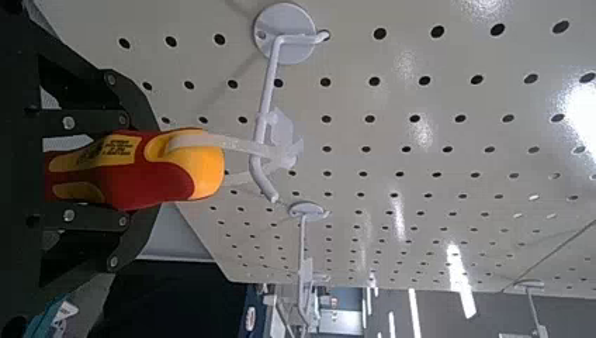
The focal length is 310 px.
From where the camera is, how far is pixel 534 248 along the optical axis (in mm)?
322

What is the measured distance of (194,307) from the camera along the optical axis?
151.5cm

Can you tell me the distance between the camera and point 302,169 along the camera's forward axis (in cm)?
24.9

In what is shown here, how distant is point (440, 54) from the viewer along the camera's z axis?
0.537 feet

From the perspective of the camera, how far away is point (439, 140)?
211 mm

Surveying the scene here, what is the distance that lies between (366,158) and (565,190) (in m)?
0.166

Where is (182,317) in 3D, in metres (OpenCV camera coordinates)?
(-0.576, 0.709, 1.481)

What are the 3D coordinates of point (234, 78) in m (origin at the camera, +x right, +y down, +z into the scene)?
(-0.040, -0.058, 0.186)

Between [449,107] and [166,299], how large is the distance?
171.6 cm

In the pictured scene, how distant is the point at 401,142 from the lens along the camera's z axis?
217mm

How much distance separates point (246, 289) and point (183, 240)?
1.241 m

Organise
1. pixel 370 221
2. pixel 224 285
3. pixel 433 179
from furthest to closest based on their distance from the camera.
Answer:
pixel 224 285 > pixel 370 221 > pixel 433 179

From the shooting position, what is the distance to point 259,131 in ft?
0.388

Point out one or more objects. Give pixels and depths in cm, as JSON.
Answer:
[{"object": "white hook", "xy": [266, 96], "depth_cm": 13.0}]

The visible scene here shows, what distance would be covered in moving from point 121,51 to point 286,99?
3.97 inches

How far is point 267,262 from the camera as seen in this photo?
0.406 metres

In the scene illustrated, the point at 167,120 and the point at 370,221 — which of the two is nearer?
the point at 167,120

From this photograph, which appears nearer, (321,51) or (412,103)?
(321,51)
